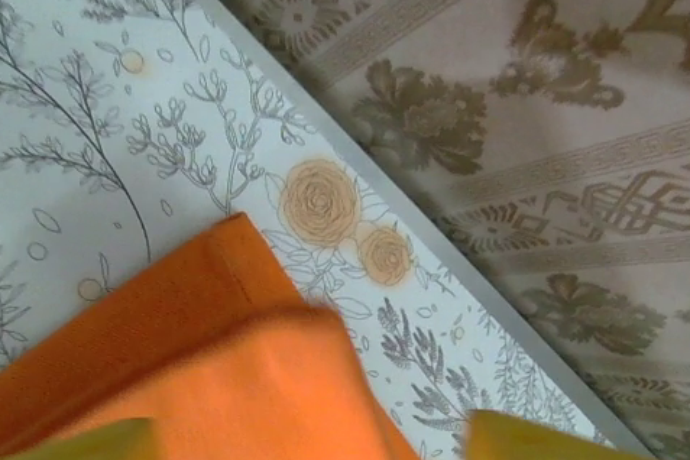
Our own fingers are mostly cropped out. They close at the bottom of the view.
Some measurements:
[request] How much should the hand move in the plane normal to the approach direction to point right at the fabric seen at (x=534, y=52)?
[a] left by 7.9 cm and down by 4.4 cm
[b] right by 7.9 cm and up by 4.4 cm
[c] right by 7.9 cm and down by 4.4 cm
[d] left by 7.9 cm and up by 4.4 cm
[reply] b
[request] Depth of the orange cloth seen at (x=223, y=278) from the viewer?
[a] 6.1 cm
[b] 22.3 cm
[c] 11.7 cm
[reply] b
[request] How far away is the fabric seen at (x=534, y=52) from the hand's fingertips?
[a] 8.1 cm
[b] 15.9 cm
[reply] b
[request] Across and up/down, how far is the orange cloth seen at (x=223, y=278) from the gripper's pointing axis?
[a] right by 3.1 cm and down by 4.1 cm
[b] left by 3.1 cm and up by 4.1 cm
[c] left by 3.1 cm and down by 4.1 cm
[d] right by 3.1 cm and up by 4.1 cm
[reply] c
